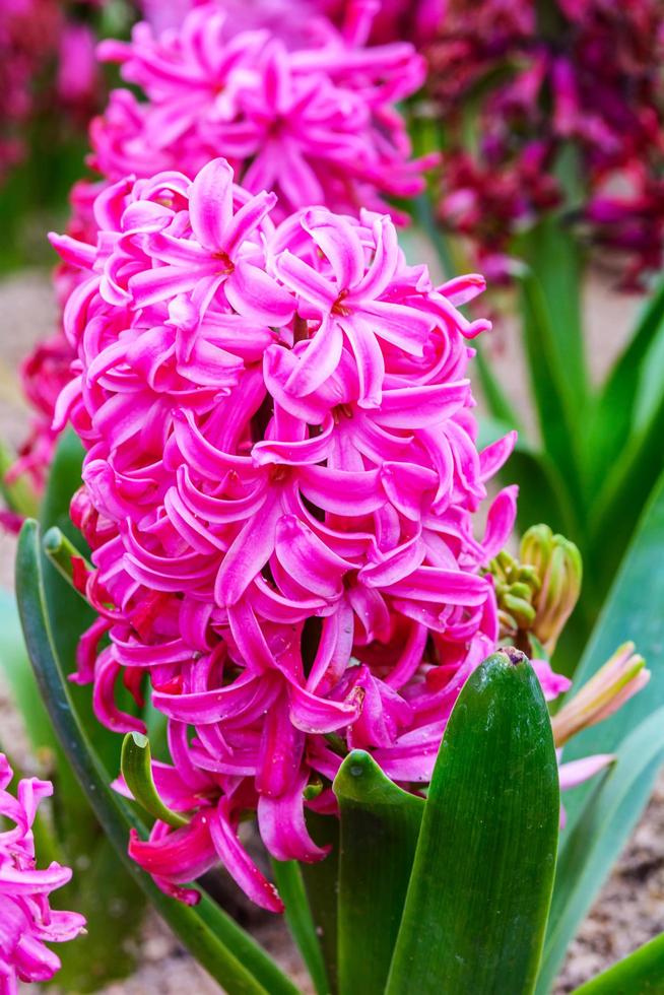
**Question:** please estimate depth for the flower bud at (553, 581)
**Answer:** Estimated at 13.4 inches.

**Question:** length the flower bud at (553, 581) please
**Answer:** Roughly 1.0 inches at its longest.

**Question:** What's the actual width across the unopened bud cluster at (537, 588)?
**Answer:** Around 0.6 inches, I'd say.

**Question:** How wide is the flower bud at (553, 581), for grasping purposes?
**Answer:** 0.3 inches wide.

